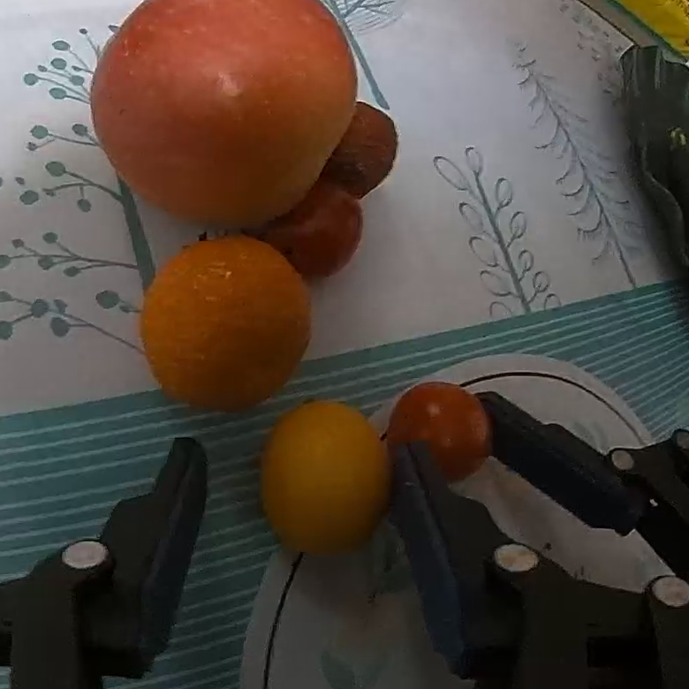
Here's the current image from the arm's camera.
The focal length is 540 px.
Suppose a tracker confused the two and placed the tomato near (439,413) at the orange near (223,321)'s location. In the image, is its error toward the left or right?
=> left
If the orange near (223,321) tows the tomato near (439,413) behind it, which way is the pair heading in the image, right or left?
=> left
